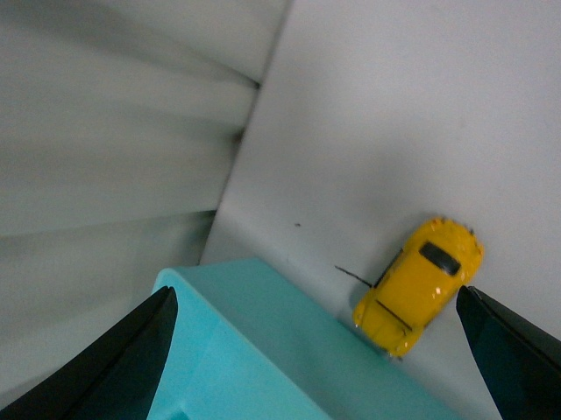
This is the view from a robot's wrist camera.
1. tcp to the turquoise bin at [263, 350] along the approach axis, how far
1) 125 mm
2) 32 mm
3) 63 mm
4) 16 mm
3
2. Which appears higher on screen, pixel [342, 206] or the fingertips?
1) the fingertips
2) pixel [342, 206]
2
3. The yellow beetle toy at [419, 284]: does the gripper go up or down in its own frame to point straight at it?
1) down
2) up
1
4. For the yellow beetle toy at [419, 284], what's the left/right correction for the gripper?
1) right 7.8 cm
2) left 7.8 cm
1
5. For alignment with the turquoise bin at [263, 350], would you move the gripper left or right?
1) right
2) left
2
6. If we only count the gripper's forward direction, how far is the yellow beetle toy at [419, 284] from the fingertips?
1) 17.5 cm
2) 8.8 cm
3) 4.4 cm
2
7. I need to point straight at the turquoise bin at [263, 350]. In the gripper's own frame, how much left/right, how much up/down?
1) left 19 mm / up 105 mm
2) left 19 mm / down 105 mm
2
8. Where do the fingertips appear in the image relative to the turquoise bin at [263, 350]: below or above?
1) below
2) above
2
